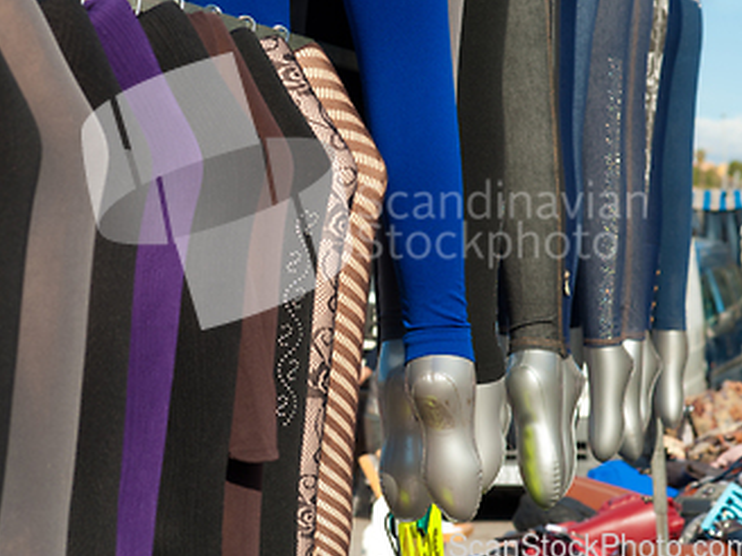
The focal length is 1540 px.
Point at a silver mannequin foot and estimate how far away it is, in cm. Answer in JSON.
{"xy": [399, 439], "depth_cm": 208.1}
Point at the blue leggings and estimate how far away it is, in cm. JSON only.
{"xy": [636, 148], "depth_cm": 264.5}
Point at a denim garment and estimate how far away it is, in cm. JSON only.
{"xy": [577, 39], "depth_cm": 255.8}
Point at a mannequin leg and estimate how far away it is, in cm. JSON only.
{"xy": [412, 102], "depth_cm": 200.1}
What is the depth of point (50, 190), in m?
1.55
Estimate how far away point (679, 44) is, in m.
2.96
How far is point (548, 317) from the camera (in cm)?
222.6
